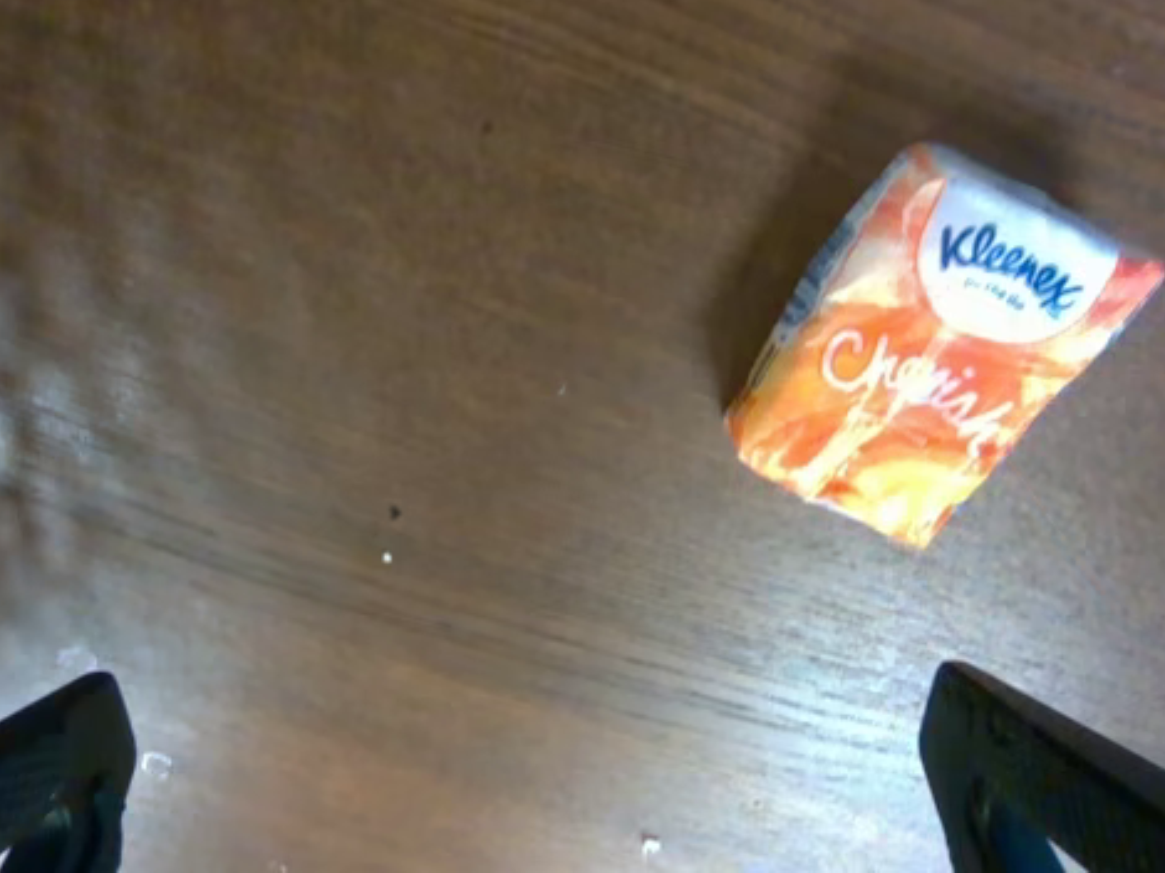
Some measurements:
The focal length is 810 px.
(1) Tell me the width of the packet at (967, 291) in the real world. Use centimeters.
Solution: around 7.7cm
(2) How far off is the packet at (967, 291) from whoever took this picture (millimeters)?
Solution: around 159mm
